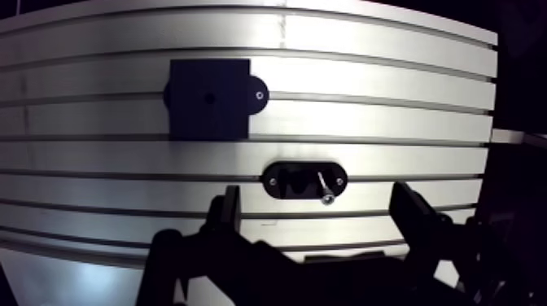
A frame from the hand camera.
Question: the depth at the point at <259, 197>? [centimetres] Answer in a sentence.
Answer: The point at <259, 197> appears at a camera distance of 38.4 cm.

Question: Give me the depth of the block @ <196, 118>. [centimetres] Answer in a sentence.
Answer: By my estimate, the block @ <196, 118> is 28.4 cm from the camera.

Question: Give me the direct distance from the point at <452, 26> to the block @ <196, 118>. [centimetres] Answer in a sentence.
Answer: The vector from the point at <452, 26> to the block @ <196, 118> has a length of 35.5 cm.

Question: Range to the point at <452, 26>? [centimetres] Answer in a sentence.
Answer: By my estimate, the point at <452, 26> is 34.1 cm from the camera.

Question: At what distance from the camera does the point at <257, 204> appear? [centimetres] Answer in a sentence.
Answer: The range from the camera to the point at <257, 204> is 38.6 cm.

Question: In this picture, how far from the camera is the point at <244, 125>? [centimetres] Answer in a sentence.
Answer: In this image, the depth of the point at <244, 125> is roughly 29.0 cm.

